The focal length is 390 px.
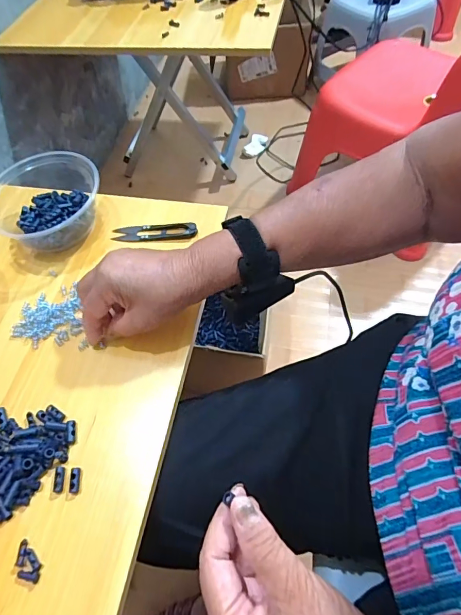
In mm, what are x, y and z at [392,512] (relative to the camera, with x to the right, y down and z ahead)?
(107, 137, 298)

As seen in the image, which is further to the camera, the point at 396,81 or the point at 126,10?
the point at 396,81

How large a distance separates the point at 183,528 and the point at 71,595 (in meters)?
0.094

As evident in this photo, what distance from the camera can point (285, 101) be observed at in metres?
1.409

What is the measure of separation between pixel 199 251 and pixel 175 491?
0.205m

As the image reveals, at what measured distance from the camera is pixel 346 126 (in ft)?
2.937

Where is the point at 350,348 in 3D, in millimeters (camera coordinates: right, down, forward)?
(113, 36, 403)

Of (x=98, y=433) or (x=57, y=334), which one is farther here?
(x=57, y=334)

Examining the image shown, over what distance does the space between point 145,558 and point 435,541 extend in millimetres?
253

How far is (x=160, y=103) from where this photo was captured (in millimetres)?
975

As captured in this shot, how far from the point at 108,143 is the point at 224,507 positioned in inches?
48.31

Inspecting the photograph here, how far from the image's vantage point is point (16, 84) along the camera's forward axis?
32.35 inches

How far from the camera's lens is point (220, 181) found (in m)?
1.214

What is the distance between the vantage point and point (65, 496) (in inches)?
12.94

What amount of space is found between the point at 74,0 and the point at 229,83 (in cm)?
63.4

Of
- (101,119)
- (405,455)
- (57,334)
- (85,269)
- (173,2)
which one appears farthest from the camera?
(101,119)

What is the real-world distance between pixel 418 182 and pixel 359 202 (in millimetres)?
46

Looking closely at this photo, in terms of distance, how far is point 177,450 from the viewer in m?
0.356

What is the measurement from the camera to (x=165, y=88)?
940 mm

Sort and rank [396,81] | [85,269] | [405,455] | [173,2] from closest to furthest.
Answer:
1. [405,455]
2. [85,269]
3. [173,2]
4. [396,81]

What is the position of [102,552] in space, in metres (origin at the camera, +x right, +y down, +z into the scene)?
(-0.101, 0.183, 0.313)

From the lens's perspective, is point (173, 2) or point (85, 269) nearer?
point (85, 269)

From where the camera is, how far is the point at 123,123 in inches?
51.92
